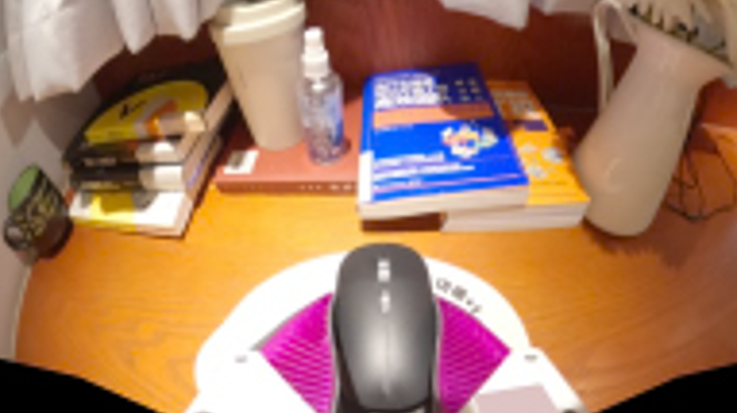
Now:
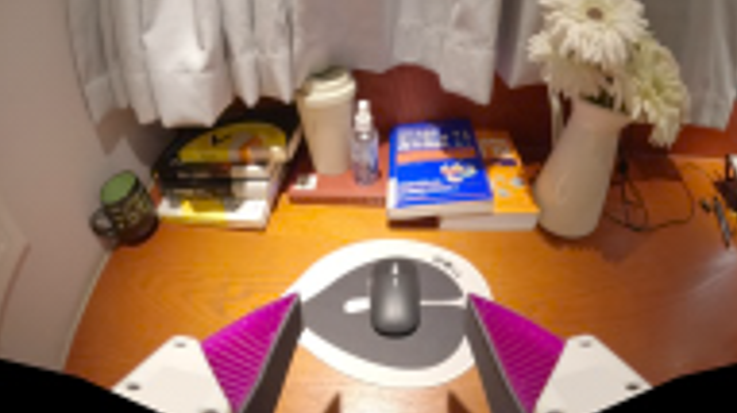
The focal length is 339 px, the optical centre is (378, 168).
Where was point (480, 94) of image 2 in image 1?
[511, 10]
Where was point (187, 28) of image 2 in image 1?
out of view
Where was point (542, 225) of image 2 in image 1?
[589, 220]
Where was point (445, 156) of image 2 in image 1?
[447, 116]
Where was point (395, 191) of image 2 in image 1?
[372, 171]
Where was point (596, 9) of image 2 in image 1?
out of view
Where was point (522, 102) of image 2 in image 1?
[548, 43]
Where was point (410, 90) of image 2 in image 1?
[392, 25]
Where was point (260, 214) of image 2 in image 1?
[175, 212]
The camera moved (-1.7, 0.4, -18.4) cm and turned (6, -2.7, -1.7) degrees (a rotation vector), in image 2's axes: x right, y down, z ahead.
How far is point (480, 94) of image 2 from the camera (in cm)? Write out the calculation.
In image 1: (511, 10)
Lens distortion: too large to triangulate
Depth ≈ 39.6 cm
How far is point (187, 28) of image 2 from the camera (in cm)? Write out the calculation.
In image 1: out of view, so can't triangulate
Depth ≈ 32.2 cm
